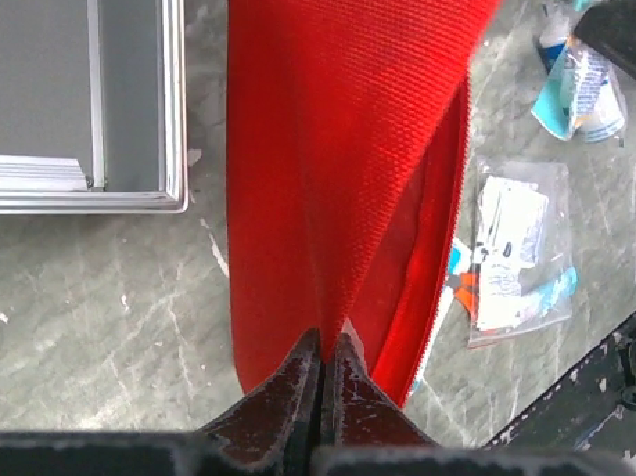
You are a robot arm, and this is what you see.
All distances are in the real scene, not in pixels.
Measure how far pixel (x=194, y=223) and pixel (x=160, y=267) are from each other.
2.6 cm.
what is distance of pixel (x=439, y=435) to the camera
(A) 15.8 cm
(B) 34.4 cm
B
Tell me how far it is between pixel (x=448, y=401) and pixel (x=57, y=280).
(A) 11.2 cm
(B) 24.2 cm
B
